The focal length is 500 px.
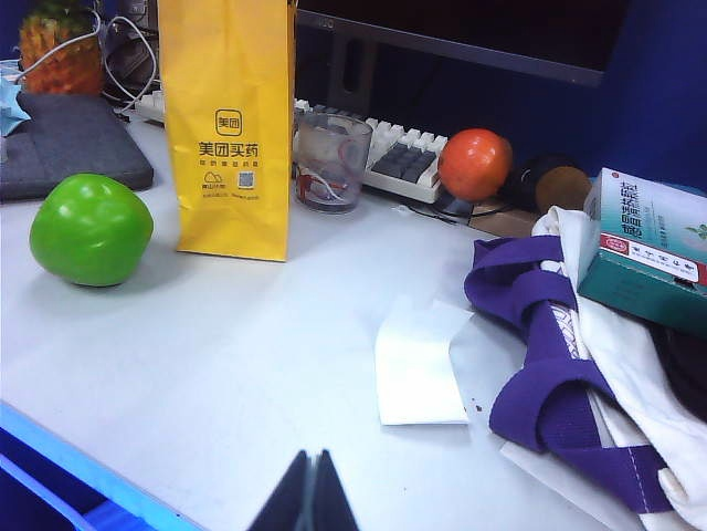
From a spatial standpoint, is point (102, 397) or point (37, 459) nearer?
point (37, 459)

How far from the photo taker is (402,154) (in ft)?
2.04

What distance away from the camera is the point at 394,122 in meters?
0.73

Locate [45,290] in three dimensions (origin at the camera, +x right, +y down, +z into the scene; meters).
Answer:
(-0.232, 0.019, 0.373)

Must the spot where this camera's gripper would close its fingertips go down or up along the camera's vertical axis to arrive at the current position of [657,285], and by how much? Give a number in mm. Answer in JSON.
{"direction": "up", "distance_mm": 23}

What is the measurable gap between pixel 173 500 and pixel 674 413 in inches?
10.92

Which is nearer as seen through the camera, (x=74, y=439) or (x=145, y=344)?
(x=74, y=439)

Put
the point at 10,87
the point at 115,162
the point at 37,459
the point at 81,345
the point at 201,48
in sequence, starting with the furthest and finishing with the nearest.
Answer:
the point at 10,87 > the point at 115,162 > the point at 201,48 > the point at 81,345 > the point at 37,459

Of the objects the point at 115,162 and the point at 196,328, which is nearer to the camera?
the point at 196,328

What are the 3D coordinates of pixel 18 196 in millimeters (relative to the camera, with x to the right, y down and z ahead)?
(-321, -64, 475)

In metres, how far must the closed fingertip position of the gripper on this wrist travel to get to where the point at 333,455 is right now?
0.20

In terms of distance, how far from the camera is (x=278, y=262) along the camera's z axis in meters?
0.45

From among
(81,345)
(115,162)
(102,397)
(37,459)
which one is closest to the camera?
(37,459)

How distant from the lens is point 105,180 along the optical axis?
36.7 centimetres

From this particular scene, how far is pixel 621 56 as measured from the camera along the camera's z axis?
584mm

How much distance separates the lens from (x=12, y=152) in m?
0.52

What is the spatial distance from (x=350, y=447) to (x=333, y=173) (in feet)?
1.03

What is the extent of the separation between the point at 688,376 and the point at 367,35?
0.46m

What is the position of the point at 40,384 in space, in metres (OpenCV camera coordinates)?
(-0.189, 0.071, 0.298)

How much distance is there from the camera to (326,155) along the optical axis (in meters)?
0.52

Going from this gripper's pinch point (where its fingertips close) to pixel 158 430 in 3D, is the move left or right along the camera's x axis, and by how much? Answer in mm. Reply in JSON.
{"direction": "left", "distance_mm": 104}

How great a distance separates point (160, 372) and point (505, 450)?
0.22 metres

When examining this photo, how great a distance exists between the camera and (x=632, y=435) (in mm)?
272

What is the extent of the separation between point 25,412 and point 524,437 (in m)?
0.28

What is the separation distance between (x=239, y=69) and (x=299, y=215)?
20.0 cm

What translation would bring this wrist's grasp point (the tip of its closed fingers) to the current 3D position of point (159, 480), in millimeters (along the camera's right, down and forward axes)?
(-93, 73, 161)

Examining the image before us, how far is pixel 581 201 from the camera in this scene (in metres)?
0.49
